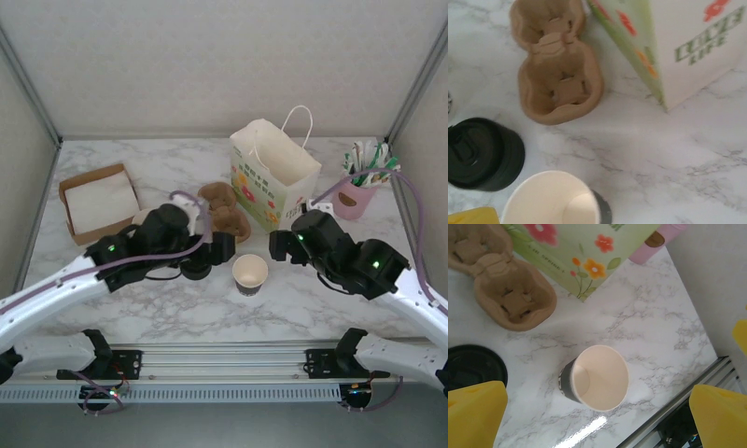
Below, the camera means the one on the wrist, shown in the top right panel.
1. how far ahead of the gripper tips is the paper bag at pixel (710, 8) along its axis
approximately 6.2 inches
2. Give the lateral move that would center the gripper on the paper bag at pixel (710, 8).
right 2.3 inches
